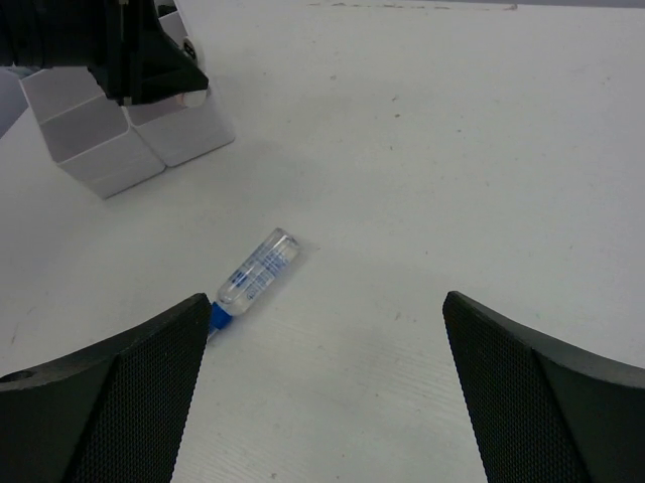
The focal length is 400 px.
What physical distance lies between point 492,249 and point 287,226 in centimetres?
19.7

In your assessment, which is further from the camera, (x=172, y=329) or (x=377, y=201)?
(x=377, y=201)

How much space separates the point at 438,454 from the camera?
11.38 inches

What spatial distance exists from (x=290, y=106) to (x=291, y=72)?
2.43 inches

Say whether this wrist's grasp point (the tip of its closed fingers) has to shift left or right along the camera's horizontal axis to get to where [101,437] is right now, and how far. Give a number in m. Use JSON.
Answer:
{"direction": "left", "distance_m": 0.045}

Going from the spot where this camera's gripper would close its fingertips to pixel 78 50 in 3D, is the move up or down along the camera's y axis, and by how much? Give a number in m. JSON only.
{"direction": "up", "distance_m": 0.163}

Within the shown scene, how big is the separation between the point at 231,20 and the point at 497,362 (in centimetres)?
65.8

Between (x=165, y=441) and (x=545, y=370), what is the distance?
9.8 centimetres

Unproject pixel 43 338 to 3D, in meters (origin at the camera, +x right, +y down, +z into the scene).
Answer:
(-0.298, 0.095, 0.407)

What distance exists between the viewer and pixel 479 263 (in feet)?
1.144

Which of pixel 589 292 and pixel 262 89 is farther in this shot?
pixel 262 89

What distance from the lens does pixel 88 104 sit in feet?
1.393

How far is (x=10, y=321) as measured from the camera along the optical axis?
16.79 inches

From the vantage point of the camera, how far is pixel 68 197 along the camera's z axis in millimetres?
497

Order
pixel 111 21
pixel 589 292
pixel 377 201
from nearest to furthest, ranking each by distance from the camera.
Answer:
1. pixel 111 21
2. pixel 589 292
3. pixel 377 201

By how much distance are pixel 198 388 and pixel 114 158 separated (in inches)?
10.68

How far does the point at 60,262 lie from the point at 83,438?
18.11 inches

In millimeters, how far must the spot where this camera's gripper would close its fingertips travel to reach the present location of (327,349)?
204

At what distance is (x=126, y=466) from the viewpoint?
8.9 centimetres

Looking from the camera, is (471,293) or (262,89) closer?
(471,293)

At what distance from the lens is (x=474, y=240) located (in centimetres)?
35.9

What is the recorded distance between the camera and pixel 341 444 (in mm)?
305

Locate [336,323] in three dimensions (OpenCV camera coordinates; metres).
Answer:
(0.005, 0.067, 0.351)

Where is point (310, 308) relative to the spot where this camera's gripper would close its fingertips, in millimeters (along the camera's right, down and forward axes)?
(-16, 38, 213)

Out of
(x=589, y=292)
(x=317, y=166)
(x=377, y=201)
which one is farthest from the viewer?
(x=317, y=166)

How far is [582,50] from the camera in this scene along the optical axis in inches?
17.12

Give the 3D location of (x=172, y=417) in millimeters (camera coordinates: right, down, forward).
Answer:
(-46, 49, 114)
